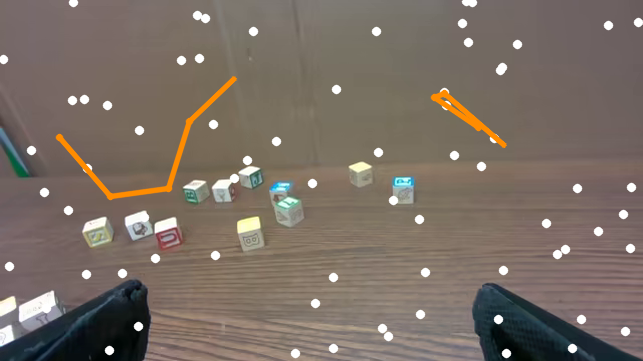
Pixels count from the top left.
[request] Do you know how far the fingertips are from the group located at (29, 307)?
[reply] 40.1 centimetres
